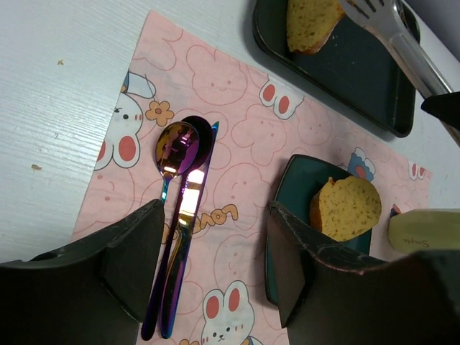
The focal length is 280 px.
lateral gap from the jaws to the pink placemat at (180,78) ... left by 0.041 m
